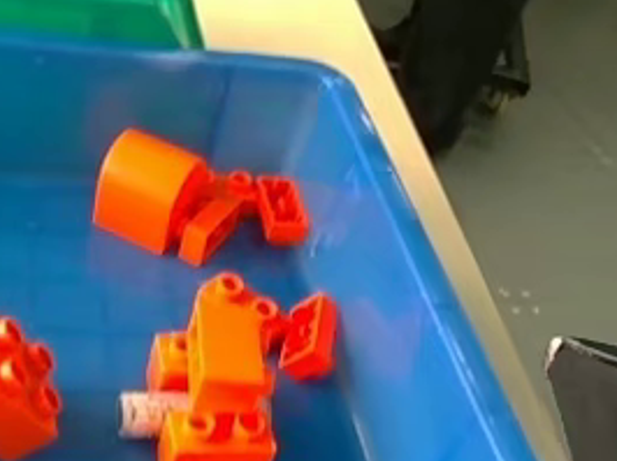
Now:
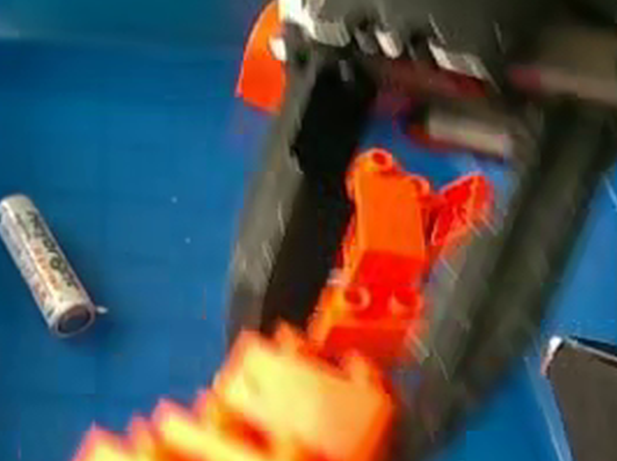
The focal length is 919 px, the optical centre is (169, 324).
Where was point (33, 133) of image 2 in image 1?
out of view
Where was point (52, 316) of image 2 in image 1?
out of view
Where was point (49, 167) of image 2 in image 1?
out of view
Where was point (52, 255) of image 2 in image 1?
out of view
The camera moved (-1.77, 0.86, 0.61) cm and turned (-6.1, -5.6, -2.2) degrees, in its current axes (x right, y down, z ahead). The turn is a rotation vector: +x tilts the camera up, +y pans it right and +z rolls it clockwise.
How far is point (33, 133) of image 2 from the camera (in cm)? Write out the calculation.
Same point in image 1: out of view, so can't triangulate
Estimated depth ≈ 31.8 cm
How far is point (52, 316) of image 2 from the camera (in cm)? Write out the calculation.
Same point in image 1: out of view, so can't triangulate
Estimated depth ≈ 25.7 cm
